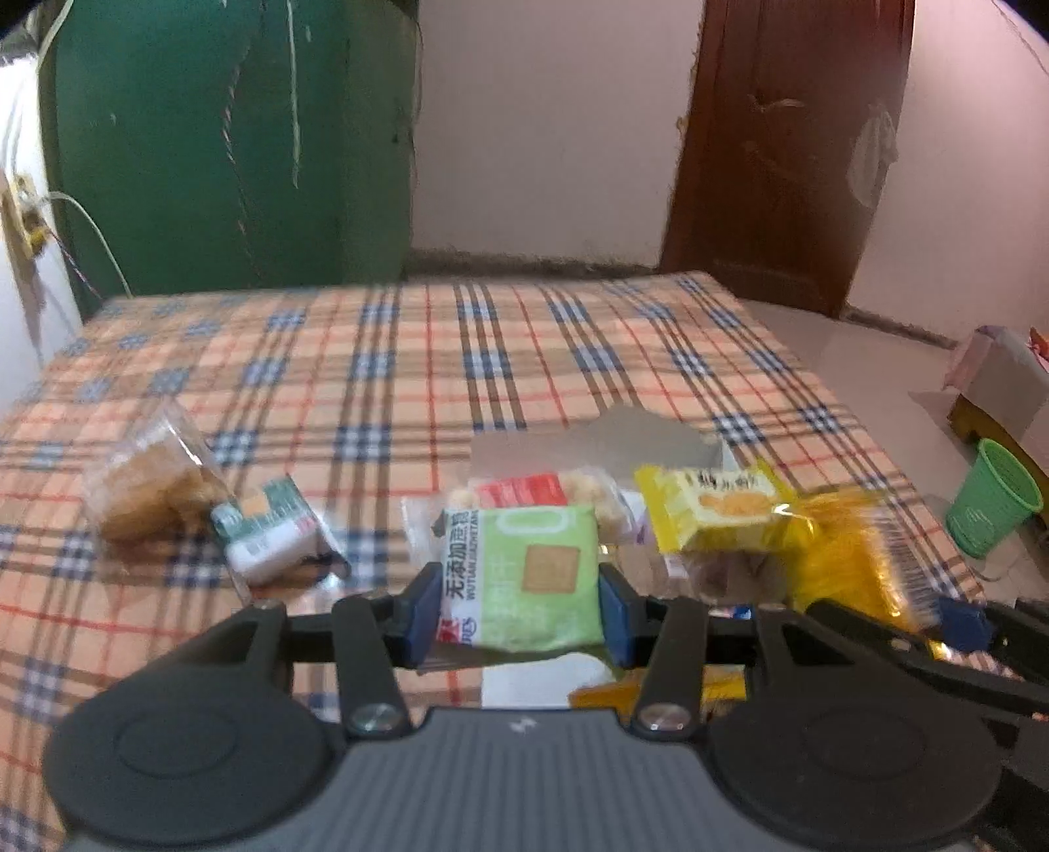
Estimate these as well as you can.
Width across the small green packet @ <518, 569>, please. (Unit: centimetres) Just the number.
3.9
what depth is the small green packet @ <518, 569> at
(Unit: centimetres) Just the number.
12.3
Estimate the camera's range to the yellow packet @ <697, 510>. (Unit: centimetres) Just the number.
22.3
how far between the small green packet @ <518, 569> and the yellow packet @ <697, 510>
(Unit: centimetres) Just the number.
13.1
